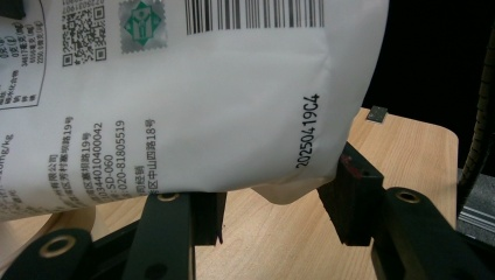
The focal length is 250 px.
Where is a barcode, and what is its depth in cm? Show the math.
Pixel: (211, 14)
Edges: (186, 17), (323, 17)
Apparent size = 323 - 186 = 137 px
Real size: about 3.4 cm
Depth = focal length * real size / apparent size = 250 * 3.4 / 137 = 6.2 cm
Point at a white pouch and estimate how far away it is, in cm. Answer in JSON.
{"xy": [171, 96], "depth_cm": 6.4}
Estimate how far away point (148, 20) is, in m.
0.066
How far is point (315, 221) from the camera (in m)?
0.209
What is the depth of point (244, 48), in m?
0.061
